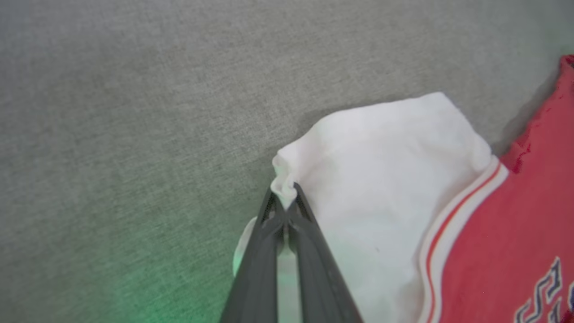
What depth would a depth sensor at the camera report for the point at 424,284?
=> 12 cm
Which of the point at 321,15 and the point at 343,143 is the camera farther from?
=> The point at 321,15
Less than 4.8 cm between the lens and the point at 347,225?
=> No
Please determine whether the point at 149,269 is closer to the camera than the point at 63,25.
=> Yes
